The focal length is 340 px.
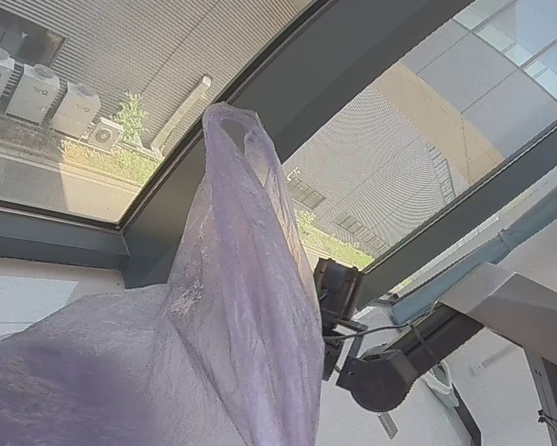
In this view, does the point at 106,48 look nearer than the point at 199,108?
Yes

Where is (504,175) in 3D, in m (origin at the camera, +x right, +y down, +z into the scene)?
(1.186, -0.300, 1.639)

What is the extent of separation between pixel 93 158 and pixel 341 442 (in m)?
0.989

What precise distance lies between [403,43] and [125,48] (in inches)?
17.16

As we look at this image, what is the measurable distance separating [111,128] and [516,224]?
252.5 cm

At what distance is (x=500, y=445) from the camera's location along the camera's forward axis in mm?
1766

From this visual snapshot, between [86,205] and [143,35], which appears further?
[86,205]

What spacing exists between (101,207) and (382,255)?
1.499 m

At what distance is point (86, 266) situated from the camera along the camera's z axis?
25.97 inches

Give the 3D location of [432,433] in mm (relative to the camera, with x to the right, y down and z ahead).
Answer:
(880, 1135, 1556)

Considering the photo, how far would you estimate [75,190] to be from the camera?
638 mm

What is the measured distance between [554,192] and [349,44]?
240.7cm

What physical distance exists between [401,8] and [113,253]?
692 mm

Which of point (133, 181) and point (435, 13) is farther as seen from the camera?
point (133, 181)

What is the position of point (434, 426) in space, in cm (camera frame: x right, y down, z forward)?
(93.6, 115.5, 164.8)

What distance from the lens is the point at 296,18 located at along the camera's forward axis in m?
0.595

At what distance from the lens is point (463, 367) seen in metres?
2.437

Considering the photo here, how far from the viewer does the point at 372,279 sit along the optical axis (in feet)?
6.129

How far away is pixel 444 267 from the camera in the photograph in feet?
7.798

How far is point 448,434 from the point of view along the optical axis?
175.4 cm

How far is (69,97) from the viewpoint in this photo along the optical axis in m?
0.521
